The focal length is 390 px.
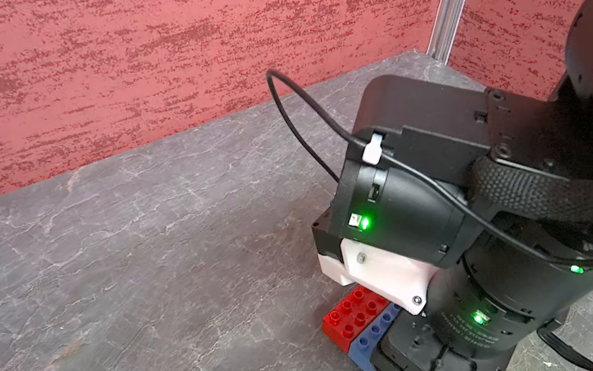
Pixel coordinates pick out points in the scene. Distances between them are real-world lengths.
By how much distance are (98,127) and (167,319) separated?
0.948 ft

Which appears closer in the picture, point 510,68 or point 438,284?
point 438,284

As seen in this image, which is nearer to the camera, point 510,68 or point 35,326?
point 35,326

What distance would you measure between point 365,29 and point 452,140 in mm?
624

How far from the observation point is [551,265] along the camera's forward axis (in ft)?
0.498

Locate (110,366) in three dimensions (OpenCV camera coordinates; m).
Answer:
(-0.166, 0.152, 0.331)

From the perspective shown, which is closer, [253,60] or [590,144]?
[590,144]

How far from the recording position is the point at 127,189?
50.0 cm

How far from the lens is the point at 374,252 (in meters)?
0.257

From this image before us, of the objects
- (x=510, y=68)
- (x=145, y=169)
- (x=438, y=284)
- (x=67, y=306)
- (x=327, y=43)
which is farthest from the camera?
(x=510, y=68)

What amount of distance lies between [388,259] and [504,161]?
12.3cm

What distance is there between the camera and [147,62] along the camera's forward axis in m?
0.528

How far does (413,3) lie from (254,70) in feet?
1.115

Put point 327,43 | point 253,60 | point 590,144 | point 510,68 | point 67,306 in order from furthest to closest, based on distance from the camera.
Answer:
point 510,68
point 327,43
point 253,60
point 67,306
point 590,144

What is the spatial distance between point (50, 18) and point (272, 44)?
0.292m

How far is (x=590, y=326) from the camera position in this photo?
0.378m

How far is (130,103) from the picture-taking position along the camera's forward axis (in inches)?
21.35

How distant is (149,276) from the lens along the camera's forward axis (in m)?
0.404

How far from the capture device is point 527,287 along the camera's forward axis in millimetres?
165

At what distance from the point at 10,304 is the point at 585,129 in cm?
47.0

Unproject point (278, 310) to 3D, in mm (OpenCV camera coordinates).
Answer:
(-18, 119, 380)

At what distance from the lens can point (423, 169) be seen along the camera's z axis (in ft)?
0.516

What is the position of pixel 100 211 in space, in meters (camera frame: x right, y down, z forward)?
(-0.237, 0.032, 0.471)
